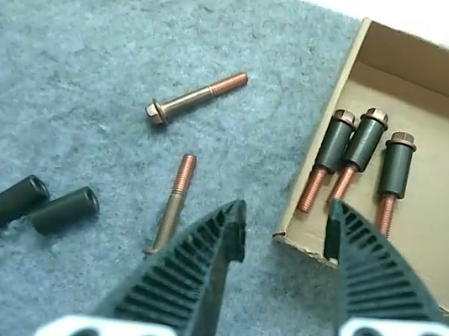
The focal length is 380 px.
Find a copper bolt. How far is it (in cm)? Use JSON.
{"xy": [158, 111], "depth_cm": 25.6}
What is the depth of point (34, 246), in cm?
23.7
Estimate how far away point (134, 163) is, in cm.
25.9
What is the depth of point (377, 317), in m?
0.080
